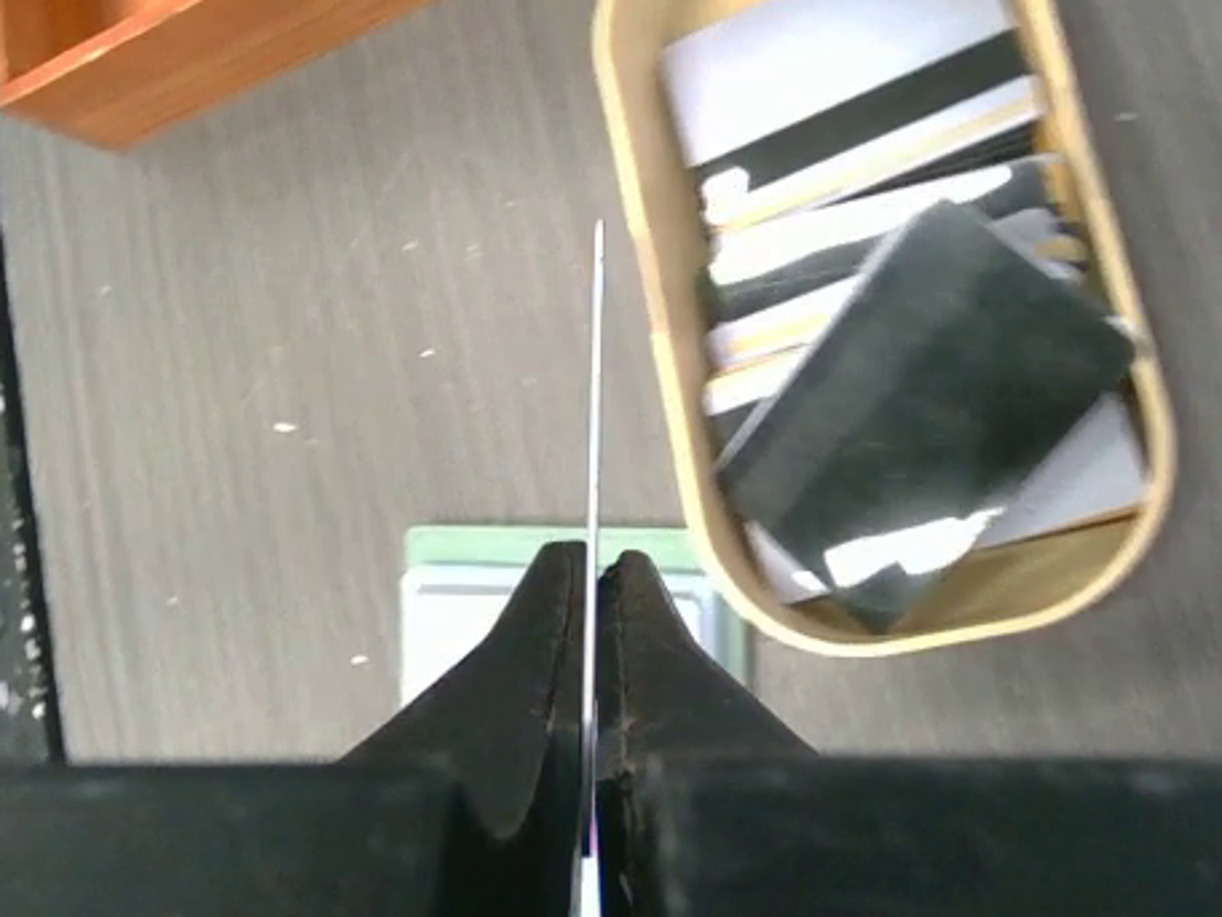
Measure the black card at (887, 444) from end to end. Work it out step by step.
Actual size ≈ 8.3 cm
Edge pixels: (791, 556), (1040, 268)
Apparent size = √((1040 − 791)² + (556 − 268)²) = 381 px
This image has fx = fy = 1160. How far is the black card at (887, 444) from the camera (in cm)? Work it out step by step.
Depth = focal length × actual size / apparent size = 1160 × 8.3 / 381 = 25.3 cm
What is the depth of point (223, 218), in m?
0.39
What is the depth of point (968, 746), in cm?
27.8
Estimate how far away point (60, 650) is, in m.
0.41
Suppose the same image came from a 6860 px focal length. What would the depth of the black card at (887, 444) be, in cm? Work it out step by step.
Depth = focal length × actual size / apparent size = 6860 × 8.3 / 381 = 149.4 cm
